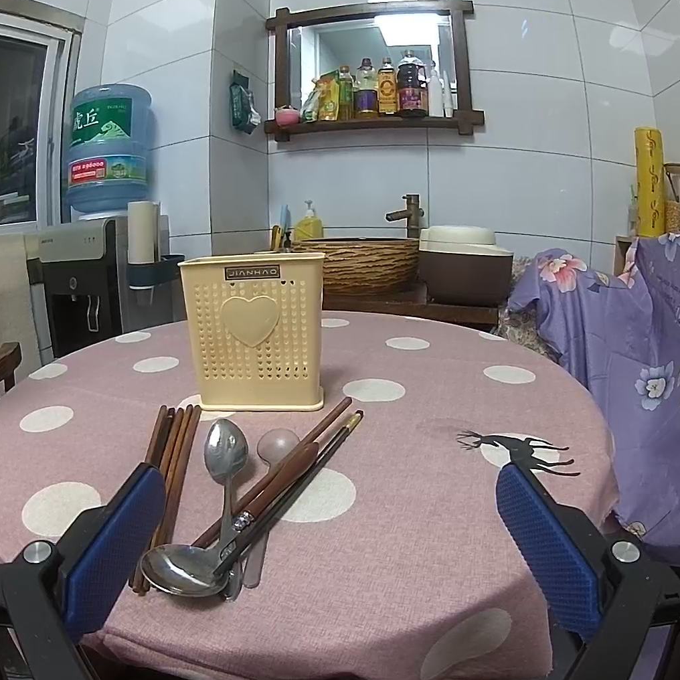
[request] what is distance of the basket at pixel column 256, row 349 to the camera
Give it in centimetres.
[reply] Roughly 40.1cm from the viewpoint.
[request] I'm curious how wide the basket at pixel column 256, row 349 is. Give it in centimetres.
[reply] It measures about 13.1cm.
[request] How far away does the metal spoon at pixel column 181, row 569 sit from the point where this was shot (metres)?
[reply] Approximately 0.183m.
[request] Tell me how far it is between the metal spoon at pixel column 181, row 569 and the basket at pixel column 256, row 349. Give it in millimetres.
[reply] 246mm
